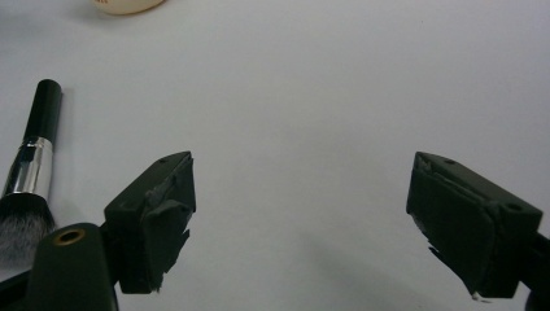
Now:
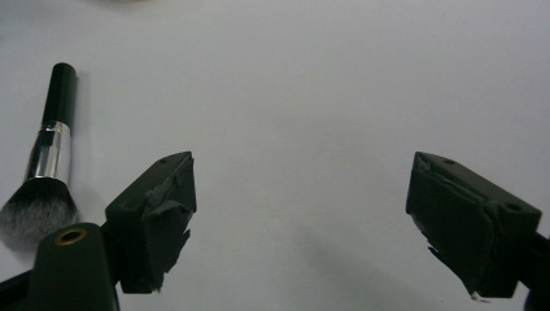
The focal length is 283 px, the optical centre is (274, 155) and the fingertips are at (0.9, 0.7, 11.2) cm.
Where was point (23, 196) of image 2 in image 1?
out of view
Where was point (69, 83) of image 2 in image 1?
[53, 99]
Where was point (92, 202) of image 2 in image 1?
[72, 217]
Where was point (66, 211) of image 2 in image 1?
[43, 226]
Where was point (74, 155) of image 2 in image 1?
[55, 171]
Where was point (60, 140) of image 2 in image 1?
[41, 156]
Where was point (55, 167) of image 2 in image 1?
[34, 183]
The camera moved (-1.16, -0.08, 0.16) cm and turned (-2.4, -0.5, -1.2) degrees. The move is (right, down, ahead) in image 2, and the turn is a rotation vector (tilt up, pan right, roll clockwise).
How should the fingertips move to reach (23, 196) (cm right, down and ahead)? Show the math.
Match in image 1: out of view, so can't triangulate
Estimated depth ≈ 15.1 cm
Right of the camera = (x − centre x) × depth / focal length = (23 − 274) × 15.1 / 283 = -13.4 cm
Down from the camera = (y − centre y) × depth / focal length = (196 − 155) × 15.1 / 283 = 2.2 cm
From the fingertips = (right, down, depth) − fingertips = (-13.4, 2.2, 15.1) − (0.9, 0.7, 11.2) = (-14.3, 1.5, 3.9) cm
Is that point where the fingertips would close? no
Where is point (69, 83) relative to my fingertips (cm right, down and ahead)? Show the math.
Match in image 1: (53, 99)
Lens distortion: small
With the camera's turn undone = (53, 99) rotated by (2.4, 0.5, 1.2) degrees = (56, 82)
Disparity in x = 56 − 69 = -13 px
Pixels from centre = 56 − 274 = -218 px
Depth = (focal length × move right − pixels from centre × move ahead) / disparity = (283 × (-1.16) − (-218) × 0.16) / (-13) = (-328.28 − (-34.88)) / (-13) = -293.4 / (-13) = 22.6 cm
Right of the camera ≈ -16.6 cm
Down from the camera ≈ -5.8 cm
From the fingertips = (right, down, depth) − fingertips = (-16.6, -5.8, 22.6) − (0.9, 0.7, 11.2) = (-17.5, -6.5, 11.4) cm
Is that point where the fingertips would close? no
